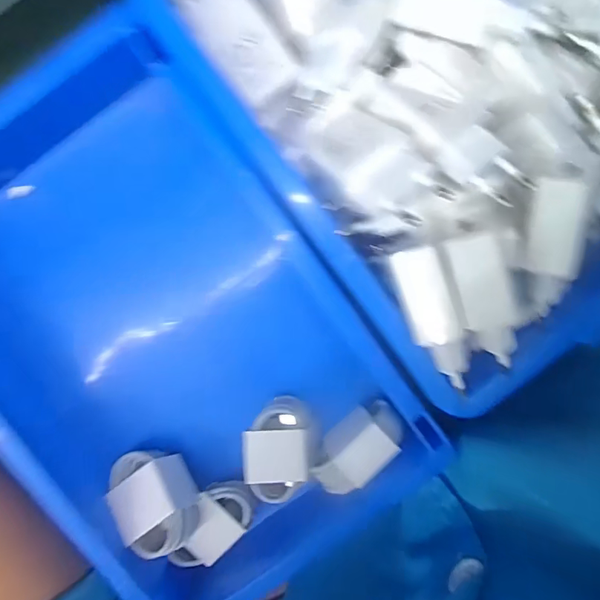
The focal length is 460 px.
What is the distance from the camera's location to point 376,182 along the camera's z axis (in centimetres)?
20.4

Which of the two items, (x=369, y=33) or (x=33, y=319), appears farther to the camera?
(x=33, y=319)

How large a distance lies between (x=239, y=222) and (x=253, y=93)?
0.133 meters

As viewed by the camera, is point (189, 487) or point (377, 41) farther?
point (189, 487)

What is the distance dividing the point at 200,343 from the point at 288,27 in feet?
0.777

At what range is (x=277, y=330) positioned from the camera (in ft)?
1.263

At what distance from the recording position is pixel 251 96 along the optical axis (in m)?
0.243

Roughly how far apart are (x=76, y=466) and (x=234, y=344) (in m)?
0.145

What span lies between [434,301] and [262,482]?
0.549 ft

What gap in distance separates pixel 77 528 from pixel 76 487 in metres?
0.023

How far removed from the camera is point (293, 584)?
294mm

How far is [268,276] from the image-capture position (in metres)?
0.381

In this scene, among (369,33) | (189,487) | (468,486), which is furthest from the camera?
(189,487)

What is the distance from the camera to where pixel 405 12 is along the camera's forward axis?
0.737 feet

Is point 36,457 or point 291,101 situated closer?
point 291,101

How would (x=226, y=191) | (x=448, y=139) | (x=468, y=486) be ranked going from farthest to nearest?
(x=226, y=191)
(x=468, y=486)
(x=448, y=139)

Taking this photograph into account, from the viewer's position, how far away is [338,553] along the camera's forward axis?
0.306m

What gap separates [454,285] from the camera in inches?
8.29

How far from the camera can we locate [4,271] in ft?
0.981

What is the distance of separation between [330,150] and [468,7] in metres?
0.093

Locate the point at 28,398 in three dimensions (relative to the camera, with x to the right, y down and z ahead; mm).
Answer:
(-166, 60, 283)

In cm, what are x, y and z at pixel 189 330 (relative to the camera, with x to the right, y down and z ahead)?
(-9.0, 2.5, 37.9)

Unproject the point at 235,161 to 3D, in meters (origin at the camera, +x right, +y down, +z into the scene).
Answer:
(-0.046, -0.100, 0.336)
